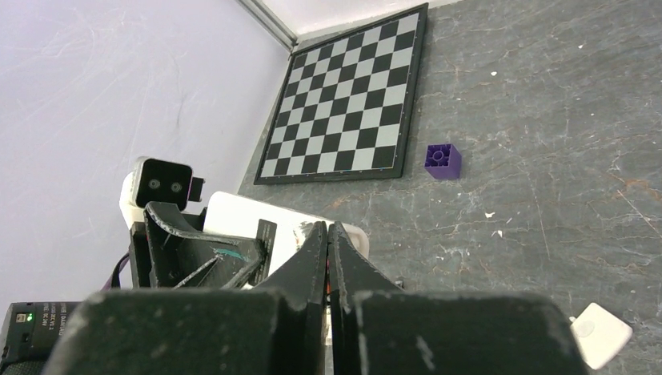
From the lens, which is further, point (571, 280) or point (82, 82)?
point (82, 82)

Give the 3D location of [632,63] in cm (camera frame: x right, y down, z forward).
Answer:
(32.9, -13.5, 37.4)

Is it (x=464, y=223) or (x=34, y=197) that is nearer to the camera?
(x=464, y=223)

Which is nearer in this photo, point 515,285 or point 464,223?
point 515,285

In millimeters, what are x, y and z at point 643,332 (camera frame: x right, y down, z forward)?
(267, 124, 292)

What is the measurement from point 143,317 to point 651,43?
524 millimetres

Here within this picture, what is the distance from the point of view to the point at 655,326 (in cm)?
28.9

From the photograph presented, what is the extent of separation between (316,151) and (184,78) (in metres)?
0.330

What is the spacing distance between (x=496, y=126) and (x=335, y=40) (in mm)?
386

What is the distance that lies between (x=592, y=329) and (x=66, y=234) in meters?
0.739

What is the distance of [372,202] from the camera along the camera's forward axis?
51.2 centimetres

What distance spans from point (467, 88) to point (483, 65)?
40 mm

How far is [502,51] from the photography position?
1.566ft

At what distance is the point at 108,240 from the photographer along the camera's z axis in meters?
0.630

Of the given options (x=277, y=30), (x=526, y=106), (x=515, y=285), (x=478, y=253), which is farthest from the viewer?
(x=277, y=30)

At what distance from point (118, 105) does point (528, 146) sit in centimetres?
65.7

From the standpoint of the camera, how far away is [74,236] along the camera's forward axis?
0.591 metres

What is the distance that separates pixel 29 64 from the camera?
1.720 feet

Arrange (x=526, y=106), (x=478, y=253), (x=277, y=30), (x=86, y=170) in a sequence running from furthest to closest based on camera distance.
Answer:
(x=277, y=30) → (x=86, y=170) → (x=526, y=106) → (x=478, y=253)

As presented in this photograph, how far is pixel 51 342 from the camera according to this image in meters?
0.229

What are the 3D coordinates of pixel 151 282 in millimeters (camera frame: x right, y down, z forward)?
(-116, 61, 222)

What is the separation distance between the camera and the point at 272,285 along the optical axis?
0.082 m

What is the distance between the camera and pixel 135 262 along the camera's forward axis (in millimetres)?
235
